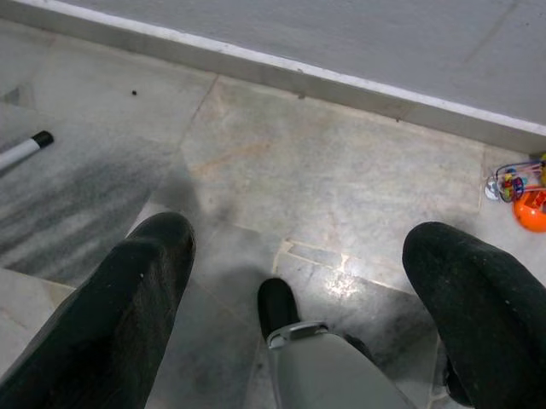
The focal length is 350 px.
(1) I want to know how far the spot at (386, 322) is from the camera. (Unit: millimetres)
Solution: 655 millimetres
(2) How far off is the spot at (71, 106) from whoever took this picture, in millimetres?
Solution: 731 millimetres
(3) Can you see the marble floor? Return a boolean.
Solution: True
